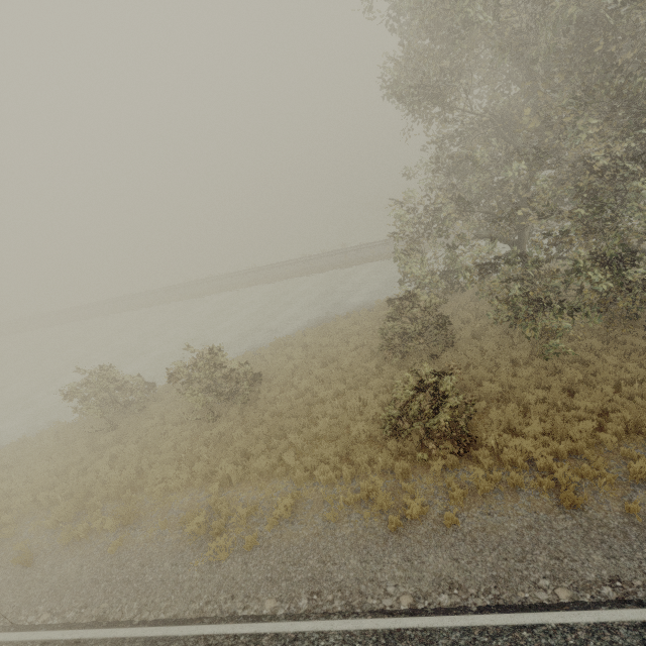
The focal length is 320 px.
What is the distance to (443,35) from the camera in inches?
412

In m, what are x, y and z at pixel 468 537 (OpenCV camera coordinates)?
(3.35, 4.93, 7.42)

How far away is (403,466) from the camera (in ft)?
30.2

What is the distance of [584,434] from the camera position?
880cm

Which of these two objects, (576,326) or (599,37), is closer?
(599,37)

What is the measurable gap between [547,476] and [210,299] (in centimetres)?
3172

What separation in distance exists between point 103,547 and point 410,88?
16.5 metres

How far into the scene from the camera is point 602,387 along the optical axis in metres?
10.2

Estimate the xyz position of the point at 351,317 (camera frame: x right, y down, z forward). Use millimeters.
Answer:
(1751, -338, 19656)

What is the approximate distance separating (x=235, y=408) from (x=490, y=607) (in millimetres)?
10186

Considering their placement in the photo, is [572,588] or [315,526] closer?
[572,588]

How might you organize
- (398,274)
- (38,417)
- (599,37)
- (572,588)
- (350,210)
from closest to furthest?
(572,588), (599,37), (38,417), (398,274), (350,210)

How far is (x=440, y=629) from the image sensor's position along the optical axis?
19.7 feet

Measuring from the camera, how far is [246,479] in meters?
10.6

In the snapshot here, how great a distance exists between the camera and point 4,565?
31.8 ft

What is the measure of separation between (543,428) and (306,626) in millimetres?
7900

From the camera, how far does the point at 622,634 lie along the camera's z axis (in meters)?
5.40

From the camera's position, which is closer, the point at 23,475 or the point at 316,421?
the point at 316,421

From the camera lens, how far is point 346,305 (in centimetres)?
2280

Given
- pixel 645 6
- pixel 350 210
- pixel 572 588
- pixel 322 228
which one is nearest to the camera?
pixel 572 588

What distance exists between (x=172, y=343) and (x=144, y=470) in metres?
14.1
